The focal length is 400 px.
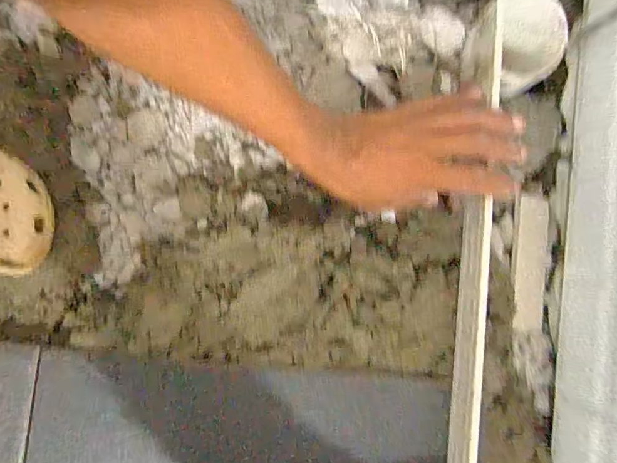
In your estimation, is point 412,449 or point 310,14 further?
point 310,14

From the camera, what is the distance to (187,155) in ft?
1.365

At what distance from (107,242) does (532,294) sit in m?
0.437

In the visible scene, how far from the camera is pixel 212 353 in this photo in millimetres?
359

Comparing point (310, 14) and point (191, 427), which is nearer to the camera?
point (191, 427)

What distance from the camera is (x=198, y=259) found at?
0.367 m

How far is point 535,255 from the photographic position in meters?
0.425

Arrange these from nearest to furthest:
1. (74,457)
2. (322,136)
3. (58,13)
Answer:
(58,13) < (322,136) < (74,457)

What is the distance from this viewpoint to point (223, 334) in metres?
0.361

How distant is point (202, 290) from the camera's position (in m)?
0.365

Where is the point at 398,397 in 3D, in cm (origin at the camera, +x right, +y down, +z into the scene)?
(8.1, 15.0, 36.5)

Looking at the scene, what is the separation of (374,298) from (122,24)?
11.35 inches

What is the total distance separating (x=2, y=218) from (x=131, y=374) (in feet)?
0.580

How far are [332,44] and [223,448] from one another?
0.408 meters

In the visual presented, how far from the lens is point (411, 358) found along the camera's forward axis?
37.1 cm

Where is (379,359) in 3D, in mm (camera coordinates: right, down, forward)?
(65, 117, 371)

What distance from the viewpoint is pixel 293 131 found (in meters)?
0.288

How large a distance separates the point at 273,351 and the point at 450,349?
16.2 cm

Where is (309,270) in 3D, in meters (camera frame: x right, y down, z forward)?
(0.001, 0.036, 0.369)

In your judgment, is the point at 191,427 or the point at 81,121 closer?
the point at 191,427

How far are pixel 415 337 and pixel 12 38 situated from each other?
1.644 feet

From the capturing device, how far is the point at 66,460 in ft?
1.125

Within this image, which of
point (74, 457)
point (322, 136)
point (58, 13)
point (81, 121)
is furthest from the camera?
point (81, 121)
